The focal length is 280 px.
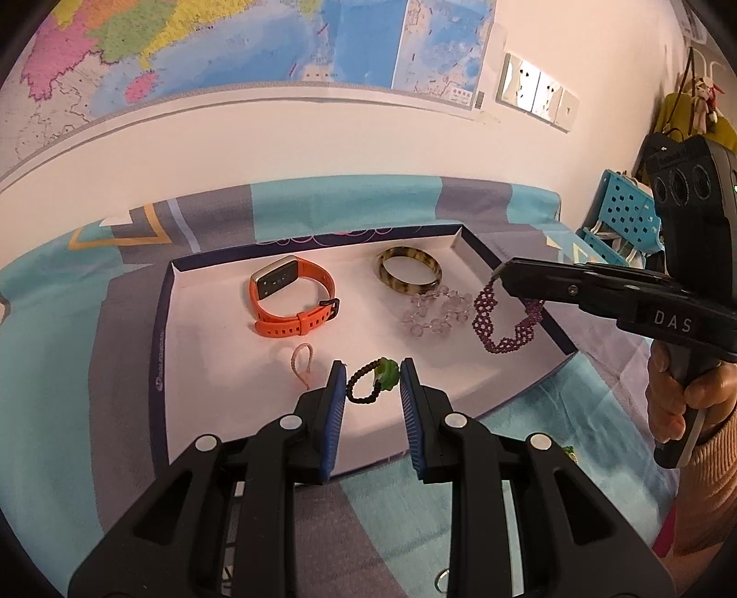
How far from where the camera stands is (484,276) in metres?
0.276

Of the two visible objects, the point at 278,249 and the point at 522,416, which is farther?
the point at 278,249

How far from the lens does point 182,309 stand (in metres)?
0.190

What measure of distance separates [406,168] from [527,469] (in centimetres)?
36.3

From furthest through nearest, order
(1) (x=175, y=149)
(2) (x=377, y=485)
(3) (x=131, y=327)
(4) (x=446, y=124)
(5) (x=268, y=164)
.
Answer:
(4) (x=446, y=124) → (5) (x=268, y=164) → (1) (x=175, y=149) → (3) (x=131, y=327) → (2) (x=377, y=485)

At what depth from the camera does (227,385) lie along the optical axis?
15.8 centimetres

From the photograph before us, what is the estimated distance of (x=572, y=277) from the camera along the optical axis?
0.114 m

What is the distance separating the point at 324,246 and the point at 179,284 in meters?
0.134

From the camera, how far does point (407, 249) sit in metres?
0.280

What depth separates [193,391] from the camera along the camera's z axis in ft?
0.489

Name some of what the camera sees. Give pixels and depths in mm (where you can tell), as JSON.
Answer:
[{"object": "green charm", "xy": [389, 374], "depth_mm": 121}, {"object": "tortoiseshell bangle", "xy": [410, 276]}, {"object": "clear bead bracelet", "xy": [435, 313]}, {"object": "purple beaded bracelet", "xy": [500, 329]}, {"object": "orange watch", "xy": [290, 299], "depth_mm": 219}, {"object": "silver ring", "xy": [443, 578]}]

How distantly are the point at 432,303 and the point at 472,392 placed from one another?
8.4cm

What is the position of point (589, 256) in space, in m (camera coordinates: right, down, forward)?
(0.384, -0.070, 0.385)

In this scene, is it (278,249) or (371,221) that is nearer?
(278,249)

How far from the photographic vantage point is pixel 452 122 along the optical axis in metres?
0.324

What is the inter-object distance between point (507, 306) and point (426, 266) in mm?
91

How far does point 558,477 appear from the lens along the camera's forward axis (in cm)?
5.0

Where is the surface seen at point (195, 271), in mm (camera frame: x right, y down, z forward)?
(-147, -21, 205)
